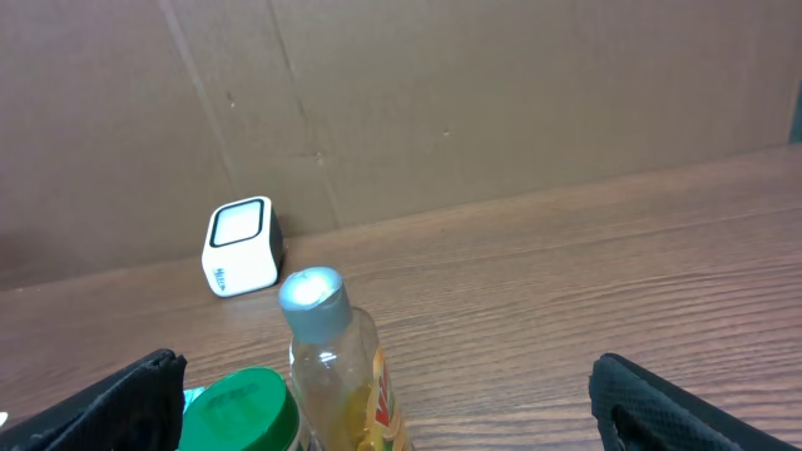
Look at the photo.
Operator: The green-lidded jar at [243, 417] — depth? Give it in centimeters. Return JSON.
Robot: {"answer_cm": 23.3}
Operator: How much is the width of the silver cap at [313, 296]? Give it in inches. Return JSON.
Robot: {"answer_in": 1.1}
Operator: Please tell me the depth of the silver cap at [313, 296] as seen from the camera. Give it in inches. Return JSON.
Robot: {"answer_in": 7.2}
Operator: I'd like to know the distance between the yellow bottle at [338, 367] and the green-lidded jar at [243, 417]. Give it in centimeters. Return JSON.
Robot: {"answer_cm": 8.5}
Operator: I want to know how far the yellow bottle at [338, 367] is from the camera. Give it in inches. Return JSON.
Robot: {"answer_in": 7.6}
